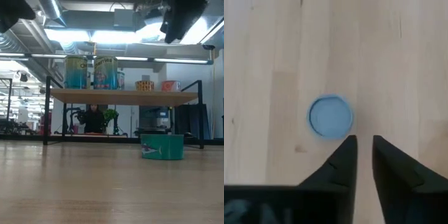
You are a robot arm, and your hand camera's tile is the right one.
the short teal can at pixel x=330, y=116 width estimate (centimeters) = 6.6
